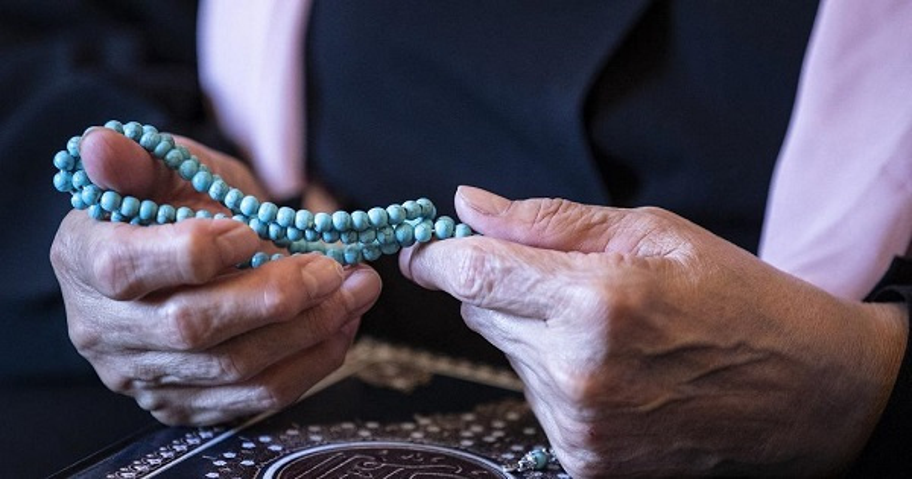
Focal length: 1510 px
Question: Along the viewing direction, how far away is the loop of beads @ column 251, row 209? No need to be exact. Tell me briefly.
Answer: About 20 inches from the camera.

